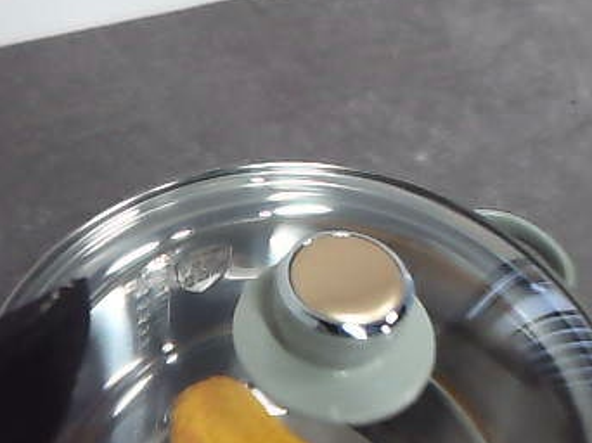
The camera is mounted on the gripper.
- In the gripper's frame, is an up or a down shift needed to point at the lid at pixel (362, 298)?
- down
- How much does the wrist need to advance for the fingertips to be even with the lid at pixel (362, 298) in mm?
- 112 millimetres
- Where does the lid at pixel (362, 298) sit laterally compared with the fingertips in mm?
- 2 millimetres to the right
